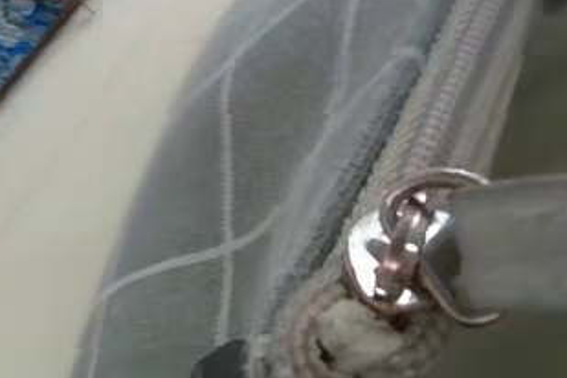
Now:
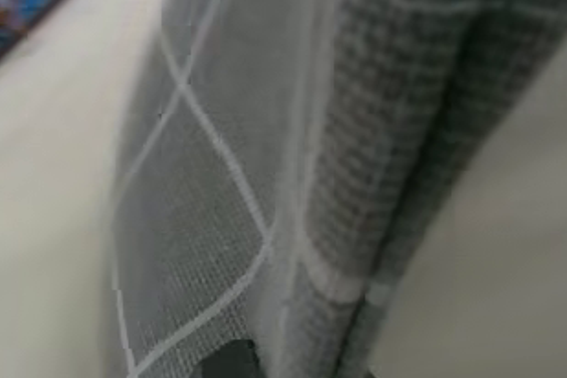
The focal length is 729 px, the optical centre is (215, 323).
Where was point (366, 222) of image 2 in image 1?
moved
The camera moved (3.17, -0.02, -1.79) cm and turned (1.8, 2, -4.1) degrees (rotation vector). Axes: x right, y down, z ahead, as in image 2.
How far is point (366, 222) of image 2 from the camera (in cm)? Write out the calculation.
Same point in image 1: it moved, so can't triangulate
Estimated depth ≈ 5.8 cm
